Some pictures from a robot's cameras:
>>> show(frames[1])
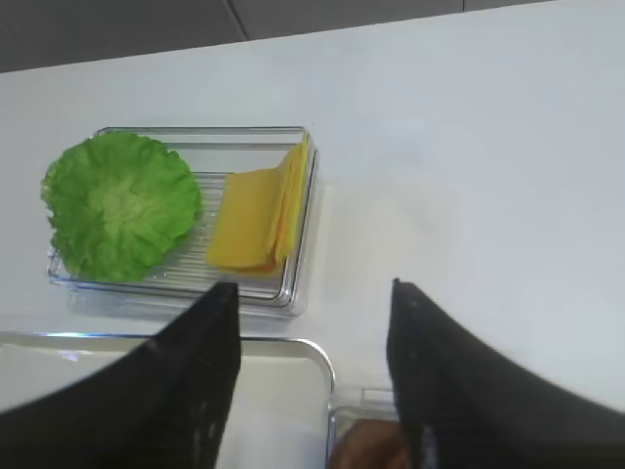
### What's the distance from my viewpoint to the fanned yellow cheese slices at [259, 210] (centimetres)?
37.8 cm

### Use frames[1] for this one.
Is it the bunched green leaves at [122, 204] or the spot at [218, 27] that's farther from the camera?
The spot at [218, 27]

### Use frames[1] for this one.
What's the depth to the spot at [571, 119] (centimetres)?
39.2 cm

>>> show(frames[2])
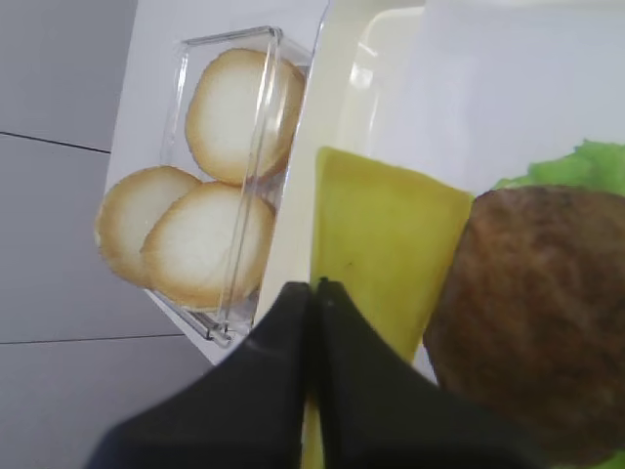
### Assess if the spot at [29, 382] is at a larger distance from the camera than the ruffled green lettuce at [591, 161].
Yes

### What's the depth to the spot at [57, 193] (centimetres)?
82.8 cm

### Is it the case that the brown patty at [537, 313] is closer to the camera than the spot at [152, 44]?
Yes

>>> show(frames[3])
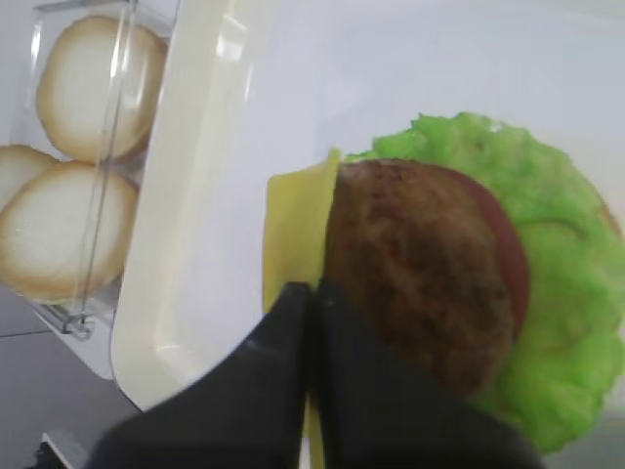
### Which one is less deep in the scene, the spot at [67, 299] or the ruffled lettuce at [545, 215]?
The ruffled lettuce at [545, 215]

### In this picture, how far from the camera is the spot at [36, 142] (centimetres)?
33.3 cm

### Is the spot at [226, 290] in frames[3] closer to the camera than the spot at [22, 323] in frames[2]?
Yes

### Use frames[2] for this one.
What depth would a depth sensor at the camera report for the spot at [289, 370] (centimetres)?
7.5 cm

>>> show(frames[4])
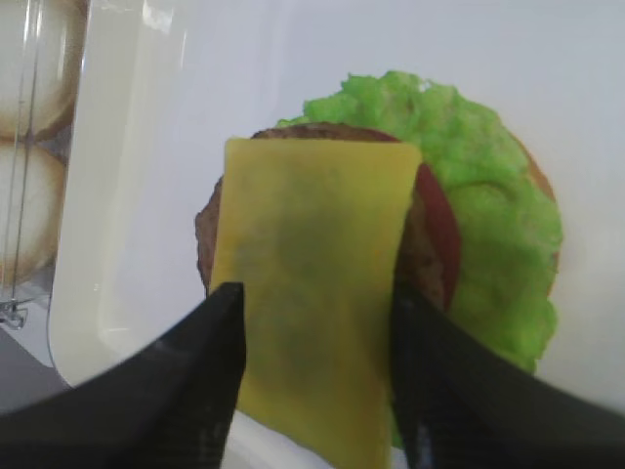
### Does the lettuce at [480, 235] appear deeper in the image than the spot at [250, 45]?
No

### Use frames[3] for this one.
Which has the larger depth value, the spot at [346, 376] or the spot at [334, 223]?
The spot at [334, 223]

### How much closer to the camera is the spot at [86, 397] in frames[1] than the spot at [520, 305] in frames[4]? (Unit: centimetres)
6.1 cm

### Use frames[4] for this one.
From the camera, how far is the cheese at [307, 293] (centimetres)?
12.9 cm

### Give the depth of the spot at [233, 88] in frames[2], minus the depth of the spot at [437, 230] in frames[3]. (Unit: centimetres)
17.3 cm

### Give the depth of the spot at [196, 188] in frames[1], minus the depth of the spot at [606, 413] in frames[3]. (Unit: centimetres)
26.8 cm

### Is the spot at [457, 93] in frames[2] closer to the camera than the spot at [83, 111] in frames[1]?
Yes

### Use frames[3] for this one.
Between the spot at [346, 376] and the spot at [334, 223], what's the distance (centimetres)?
9.4 cm

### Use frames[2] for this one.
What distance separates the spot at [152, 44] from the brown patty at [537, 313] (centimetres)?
54.2 cm

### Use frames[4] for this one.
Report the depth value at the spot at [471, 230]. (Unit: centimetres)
13.8 cm

